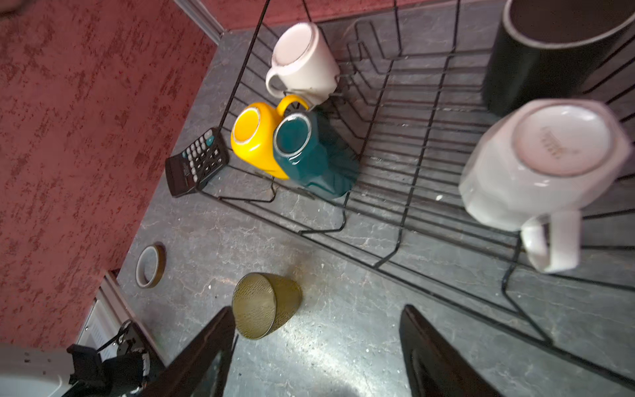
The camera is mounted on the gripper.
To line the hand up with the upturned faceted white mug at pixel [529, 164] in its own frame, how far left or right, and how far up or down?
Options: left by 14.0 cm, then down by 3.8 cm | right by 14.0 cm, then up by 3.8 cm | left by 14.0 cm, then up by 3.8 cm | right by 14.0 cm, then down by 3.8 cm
right by 14.0 cm, then up by 3.8 cm
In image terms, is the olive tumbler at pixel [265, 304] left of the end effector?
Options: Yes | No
Yes
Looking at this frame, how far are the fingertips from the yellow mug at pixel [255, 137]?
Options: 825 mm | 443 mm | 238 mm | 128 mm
238 mm
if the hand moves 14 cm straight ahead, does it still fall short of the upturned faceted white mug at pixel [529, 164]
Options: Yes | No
No
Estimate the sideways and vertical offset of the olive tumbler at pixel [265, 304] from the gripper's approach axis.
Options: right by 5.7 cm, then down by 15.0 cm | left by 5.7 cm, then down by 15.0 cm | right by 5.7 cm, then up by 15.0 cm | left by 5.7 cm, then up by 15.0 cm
left by 5.7 cm, then down by 15.0 cm
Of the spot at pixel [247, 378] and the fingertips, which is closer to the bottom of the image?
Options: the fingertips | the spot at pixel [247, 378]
the spot at pixel [247, 378]
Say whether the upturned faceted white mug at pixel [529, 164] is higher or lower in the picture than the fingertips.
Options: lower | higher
higher
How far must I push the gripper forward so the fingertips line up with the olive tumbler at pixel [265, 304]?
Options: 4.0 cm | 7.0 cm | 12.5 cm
12.5 cm
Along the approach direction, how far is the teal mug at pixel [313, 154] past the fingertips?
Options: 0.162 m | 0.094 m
0.162 m
